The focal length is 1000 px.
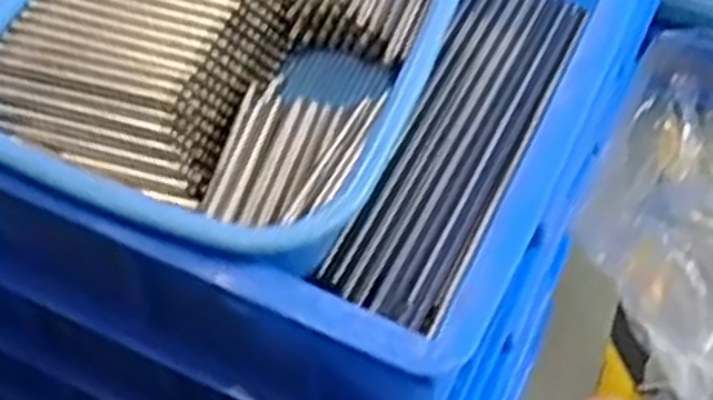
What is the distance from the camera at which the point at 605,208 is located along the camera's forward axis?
93.0cm

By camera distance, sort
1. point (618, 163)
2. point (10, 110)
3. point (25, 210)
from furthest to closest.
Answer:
point (618, 163)
point (25, 210)
point (10, 110)

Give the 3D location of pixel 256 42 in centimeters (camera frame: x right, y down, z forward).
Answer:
(-5.1, -8.1, 50.7)

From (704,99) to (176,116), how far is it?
76.9 cm

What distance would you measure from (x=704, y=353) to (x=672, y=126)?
22.7 centimetres

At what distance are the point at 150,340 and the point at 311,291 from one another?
14.4cm

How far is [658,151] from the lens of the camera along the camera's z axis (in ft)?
3.203

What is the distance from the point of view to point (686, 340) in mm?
915

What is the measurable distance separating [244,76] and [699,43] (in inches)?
25.10

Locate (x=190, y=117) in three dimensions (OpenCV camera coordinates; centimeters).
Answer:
(-7.6, -3.8, 45.7)

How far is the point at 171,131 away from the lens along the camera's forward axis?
44.6 cm

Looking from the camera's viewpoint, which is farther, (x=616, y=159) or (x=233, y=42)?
(x=616, y=159)

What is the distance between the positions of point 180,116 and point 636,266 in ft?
1.847

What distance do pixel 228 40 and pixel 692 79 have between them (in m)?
0.727

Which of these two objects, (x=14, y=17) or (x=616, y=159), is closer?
(x=14, y=17)

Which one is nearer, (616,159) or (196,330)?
(196,330)

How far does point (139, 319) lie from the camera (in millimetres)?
496

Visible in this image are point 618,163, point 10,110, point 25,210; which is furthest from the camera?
point 618,163

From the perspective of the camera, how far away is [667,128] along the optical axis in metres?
0.996

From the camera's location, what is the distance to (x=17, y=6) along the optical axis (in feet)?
1.556

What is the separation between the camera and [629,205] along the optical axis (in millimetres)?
935

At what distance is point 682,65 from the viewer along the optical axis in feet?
3.535

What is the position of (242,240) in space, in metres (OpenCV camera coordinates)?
(-0.044, 0.016, 0.389)
